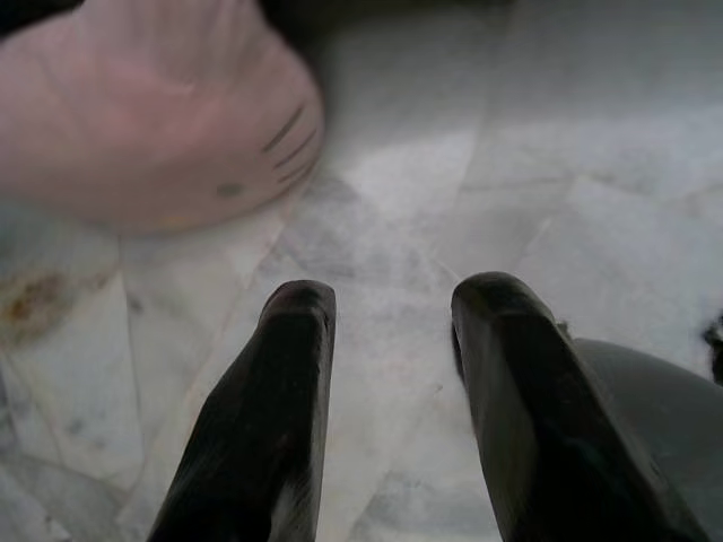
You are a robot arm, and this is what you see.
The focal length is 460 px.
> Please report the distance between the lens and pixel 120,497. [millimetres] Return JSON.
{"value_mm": 738}
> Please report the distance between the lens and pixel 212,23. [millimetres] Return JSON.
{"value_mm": 379}
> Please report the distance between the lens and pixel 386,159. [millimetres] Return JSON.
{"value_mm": 652}
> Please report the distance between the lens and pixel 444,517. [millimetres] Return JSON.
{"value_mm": 643}
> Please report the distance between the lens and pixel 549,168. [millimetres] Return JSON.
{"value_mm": 615}
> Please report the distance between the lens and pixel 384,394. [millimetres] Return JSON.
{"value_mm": 652}
